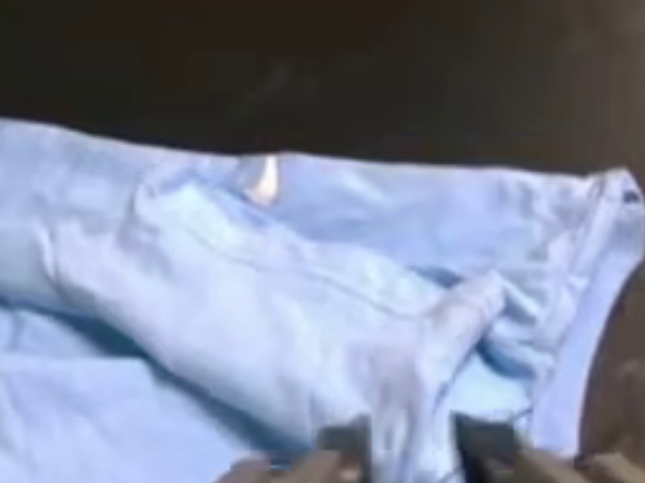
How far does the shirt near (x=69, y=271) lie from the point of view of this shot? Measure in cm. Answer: 30.6
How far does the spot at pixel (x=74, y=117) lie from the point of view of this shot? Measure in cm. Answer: 41.5
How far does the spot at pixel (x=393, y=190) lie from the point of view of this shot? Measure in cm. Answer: 33.6
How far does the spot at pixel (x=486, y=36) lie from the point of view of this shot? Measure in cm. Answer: 44.1
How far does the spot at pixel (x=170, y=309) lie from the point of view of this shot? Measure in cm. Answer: 29.1
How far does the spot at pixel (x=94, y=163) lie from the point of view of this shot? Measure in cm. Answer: 36.0
